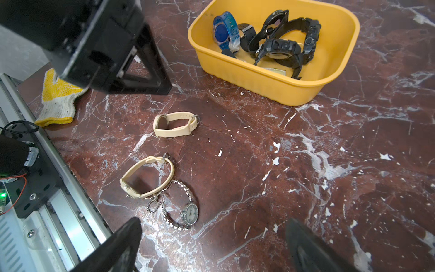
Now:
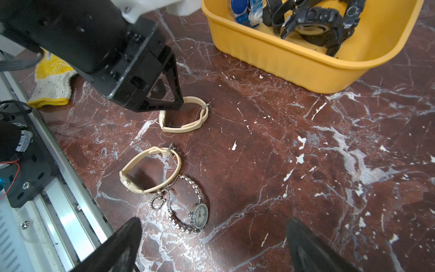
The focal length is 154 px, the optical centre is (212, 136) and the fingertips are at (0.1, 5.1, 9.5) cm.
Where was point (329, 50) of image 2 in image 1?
[295, 71]
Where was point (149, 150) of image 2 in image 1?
[146, 159]
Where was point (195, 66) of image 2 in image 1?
[186, 86]
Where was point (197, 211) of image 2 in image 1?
[188, 210]
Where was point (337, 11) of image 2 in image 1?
[295, 42]
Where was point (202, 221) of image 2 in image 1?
[193, 219]
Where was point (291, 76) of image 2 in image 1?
[265, 93]
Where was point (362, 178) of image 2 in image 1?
[327, 175]
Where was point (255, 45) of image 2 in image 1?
[234, 69]
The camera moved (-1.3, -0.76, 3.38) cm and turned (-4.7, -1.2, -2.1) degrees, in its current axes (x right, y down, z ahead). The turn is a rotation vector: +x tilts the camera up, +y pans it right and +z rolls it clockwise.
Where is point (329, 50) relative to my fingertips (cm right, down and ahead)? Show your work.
In image 1: (295, 71)
Lens distortion: small
Corrected for the turn = (295, 71) rotated by (4.7, 1.2, 2.1) degrees = (305, 58)
Parallax in x = 305 - 329 = -24 px
Pixels from centre = 305 - 212 = 93 px
Depth = (focal length · move right - pixels from centre · move ahead) / parallax = (154 · (-1.3) - 93 · 3.38) / (-24) = (-200.2 - 314.34) / (-24) = -514.54 / (-24) = 21.4 cm
Right of the camera ≈ 16.4 cm
Down from the camera ≈ -11.2 cm
From the fingertips = (right, down, depth) - fingertips = (16.4, -11.2, 21.4) - (0.1, 5.1, 9.5) = (16.3, -16.3, 11.9) cm
Would closing now pinch that exact spot? no
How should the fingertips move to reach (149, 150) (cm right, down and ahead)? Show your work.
In image 1: (146, 159)
Lens distortion: small
Corrected for the turn = (146, 159) rotated by (4.7, 1.2, 2.1) degrees = (150, 144)
Parallax in y = 144 - 150 = -6 px, too small to triangulate
Depth ≈ 21.0 cm
Right of the camera ≈ -8.6 cm
Down from the camera ≈ 1.7 cm
From the fingertips = (right, down, depth) - fingertips = (-8.6, 1.7, 21.0) - (0.1, 5.1, 9.5) = (-8.7, -3.4, 11.5) cm
Would closing now pinch that exact spot? no
